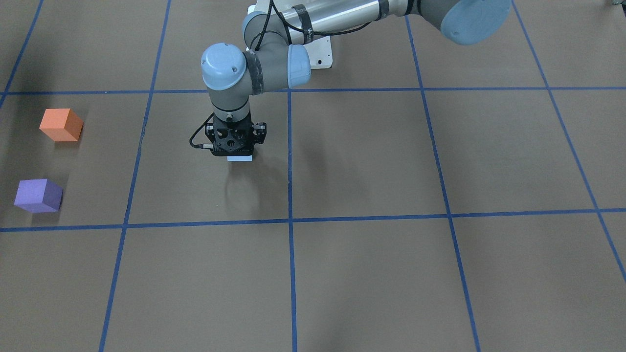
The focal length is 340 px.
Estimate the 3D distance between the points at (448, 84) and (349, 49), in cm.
32.6
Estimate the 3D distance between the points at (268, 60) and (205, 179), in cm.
39.3
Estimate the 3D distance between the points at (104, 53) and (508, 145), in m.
1.222
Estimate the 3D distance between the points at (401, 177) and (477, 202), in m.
0.206
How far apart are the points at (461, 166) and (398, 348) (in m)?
0.495
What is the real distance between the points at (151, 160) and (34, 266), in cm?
34.1
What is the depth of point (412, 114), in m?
0.985
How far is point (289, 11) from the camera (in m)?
0.702
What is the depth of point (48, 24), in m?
1.063
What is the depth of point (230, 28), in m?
1.081
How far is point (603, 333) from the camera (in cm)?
75.6
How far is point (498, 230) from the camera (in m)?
0.849
